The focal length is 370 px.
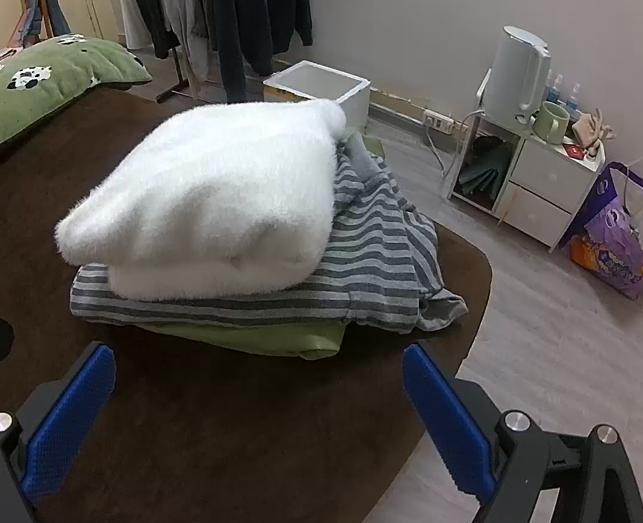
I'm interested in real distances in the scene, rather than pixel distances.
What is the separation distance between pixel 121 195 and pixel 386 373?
42.4 centimetres

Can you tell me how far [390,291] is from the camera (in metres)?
0.508

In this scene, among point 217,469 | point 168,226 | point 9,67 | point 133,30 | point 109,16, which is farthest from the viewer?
point 109,16

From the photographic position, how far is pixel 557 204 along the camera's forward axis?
1223 mm

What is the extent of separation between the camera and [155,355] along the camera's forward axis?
1.709ft

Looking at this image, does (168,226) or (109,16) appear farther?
(109,16)

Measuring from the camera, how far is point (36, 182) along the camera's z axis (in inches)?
29.20

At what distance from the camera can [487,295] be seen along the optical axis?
644mm

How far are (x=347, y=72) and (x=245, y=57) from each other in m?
0.592

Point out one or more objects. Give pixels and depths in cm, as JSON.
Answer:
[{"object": "grey striped garment", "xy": [372, 259], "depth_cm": 50.3}, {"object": "fluffy white garment", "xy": [211, 199], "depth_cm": 35.9}, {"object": "green garment", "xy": [258, 338], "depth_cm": 49.6}, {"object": "brown blanket", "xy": [197, 440], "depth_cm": 45.2}]

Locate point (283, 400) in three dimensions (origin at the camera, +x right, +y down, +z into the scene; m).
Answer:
(-0.047, 0.194, 0.496)

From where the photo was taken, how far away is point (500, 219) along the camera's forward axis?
4.730ft

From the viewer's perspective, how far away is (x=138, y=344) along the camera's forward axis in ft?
1.732

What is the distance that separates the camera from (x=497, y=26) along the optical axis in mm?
1207

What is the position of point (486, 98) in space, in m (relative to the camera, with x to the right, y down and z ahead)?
(0.611, -0.557, 1.145)

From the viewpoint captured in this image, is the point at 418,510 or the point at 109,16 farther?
the point at 109,16

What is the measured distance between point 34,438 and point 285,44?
6.353 ft

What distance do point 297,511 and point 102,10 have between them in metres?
3.575
